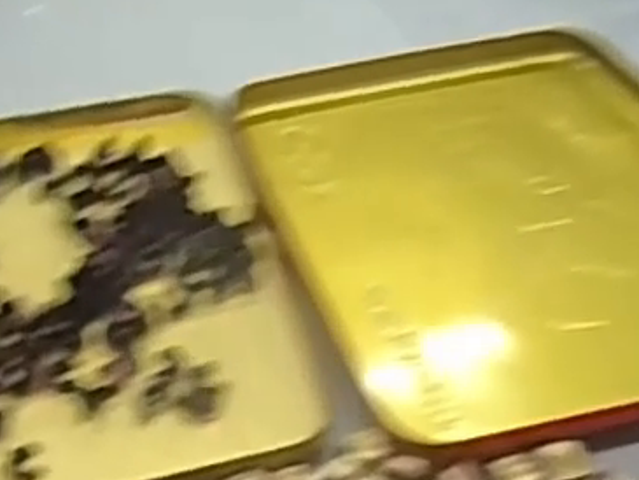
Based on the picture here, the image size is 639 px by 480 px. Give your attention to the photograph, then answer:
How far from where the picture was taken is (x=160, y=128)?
1.839 feet

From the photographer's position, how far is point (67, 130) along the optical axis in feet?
1.85

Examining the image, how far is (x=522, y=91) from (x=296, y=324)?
19.6cm

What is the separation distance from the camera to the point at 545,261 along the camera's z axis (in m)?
0.51

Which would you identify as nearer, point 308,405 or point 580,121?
point 308,405

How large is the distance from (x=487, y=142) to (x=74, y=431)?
25.1 cm

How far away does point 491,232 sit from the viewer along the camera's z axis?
52.8 cm

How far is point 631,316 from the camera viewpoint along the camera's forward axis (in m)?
0.48

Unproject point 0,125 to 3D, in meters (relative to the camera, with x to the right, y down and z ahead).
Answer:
(-0.160, -0.058, 0.564)

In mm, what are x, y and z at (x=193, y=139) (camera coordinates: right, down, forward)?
(-61, -49, 555)

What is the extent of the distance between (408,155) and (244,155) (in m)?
0.08

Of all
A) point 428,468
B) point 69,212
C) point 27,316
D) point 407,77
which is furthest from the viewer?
point 407,77

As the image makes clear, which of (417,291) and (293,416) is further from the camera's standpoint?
(417,291)

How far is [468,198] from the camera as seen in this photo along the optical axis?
543 mm

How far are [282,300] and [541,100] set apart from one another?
0.613 feet

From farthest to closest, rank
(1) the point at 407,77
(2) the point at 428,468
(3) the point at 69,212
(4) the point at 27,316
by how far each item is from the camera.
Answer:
(1) the point at 407,77 → (3) the point at 69,212 → (4) the point at 27,316 → (2) the point at 428,468

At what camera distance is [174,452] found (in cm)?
41.4

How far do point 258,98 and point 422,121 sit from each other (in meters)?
0.08

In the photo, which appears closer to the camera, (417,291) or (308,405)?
(308,405)

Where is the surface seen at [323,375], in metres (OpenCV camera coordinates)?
(0.001, 0.052, 0.440)

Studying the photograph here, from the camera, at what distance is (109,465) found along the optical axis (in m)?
0.41

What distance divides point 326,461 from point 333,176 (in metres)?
0.18

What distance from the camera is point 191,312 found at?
0.47 metres
